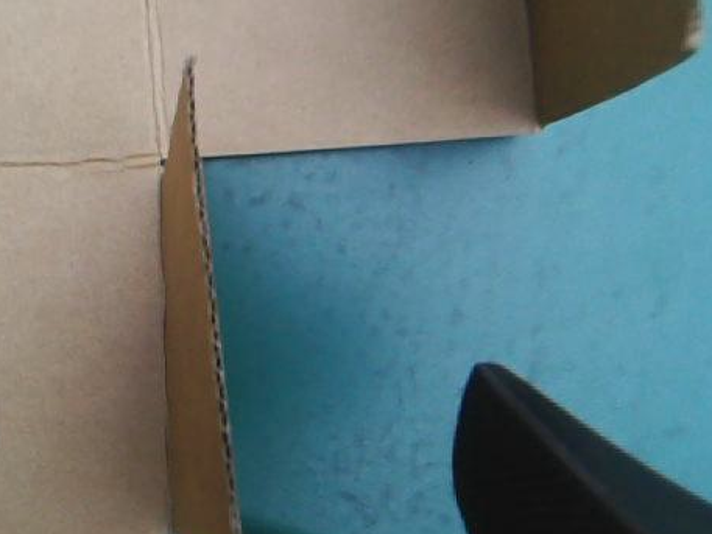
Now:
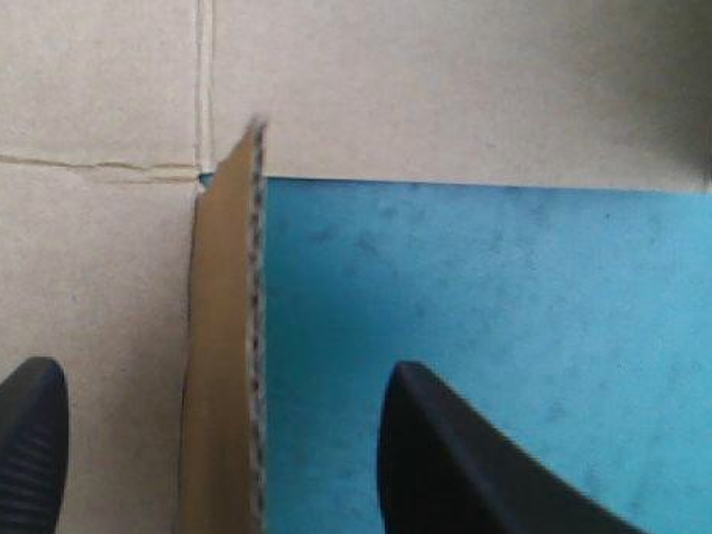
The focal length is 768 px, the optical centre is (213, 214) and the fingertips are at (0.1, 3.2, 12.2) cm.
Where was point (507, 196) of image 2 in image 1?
[394, 155]
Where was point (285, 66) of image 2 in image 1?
[218, 73]
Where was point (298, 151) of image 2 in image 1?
[234, 135]
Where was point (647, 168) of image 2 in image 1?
[490, 121]
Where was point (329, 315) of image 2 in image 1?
[273, 259]
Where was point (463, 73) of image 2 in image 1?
[347, 64]
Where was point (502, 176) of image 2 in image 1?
[386, 138]
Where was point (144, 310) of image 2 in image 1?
[127, 267]
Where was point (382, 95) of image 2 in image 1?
[291, 87]
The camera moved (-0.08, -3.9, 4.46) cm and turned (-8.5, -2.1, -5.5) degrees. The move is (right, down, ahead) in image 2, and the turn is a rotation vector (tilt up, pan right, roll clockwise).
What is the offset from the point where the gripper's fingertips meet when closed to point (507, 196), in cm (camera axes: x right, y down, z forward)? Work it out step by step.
In image 1: (394, 155)
Lens distortion: small
Corrected for the turn = (394, 155) rotated by (8.5, 2.1, 5.5) degrees = (439, 57)
Shift in y = 57 - 196 = -139 px
Pixels from centre = 57 - 214 = -157 px
Depth = (focal length · move down - pixels from centre · move ahead) / shift = (768 · (-3.9) - (-157) · 4.46) / (-139) = (-2995.2 - (-700.22)) / (-139) = -2294.98 / (-139) = 16.5 cm
Right of the camera = (x - centre x) · depth / focal length = (507 - 213) · 16.5 / 768 = 6.3 cm
Down from the camera = (y - centre y) · depth / focal length = (196 - 214) · 16.5 / 768 = -0.4 cm
Offset = (right, down, depth) - fingertips = (6.3, -0.4, 16.5) - (0.1, 3.2, 12.2) = (6.2, -3.6, 4.3) cm
Between the fingers? no
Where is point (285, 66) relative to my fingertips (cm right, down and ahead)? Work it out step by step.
In image 1: (218, 73)
Lens distortion: small
Corrected for the turn = (218, 73) rotated by (8.5, 2.1, 5.5) degrees = (267, -47)
Shift in y = -47 - 66 = -113 px
Pixels from centre = -47 - 214 = -261 px
Depth = (focal length · move down - pixels from centre · move ahead) / shift = (768 · (-3.9) - (-261) · 4.46) / (-113) = (-2995.2 - (-1164.06)) / (-113) = -1831.14 / (-113) = 16.2 cm
Right of the camera = (x - centre x) · depth / focal length = (285 - 213) · 16.2 / 768 = 1.5 cm
Down from the camera = (y - centre y) · depth / focal length = (66 - 214) · 16.2 / 768 = -3.1 cm
Offset = (right, down, depth) - fingertips = (1.5, -3.1, 16.2) - (0.1, 3.2, 12.2) = (1.4, -6.3, 4.0) cm
Between the fingers? no
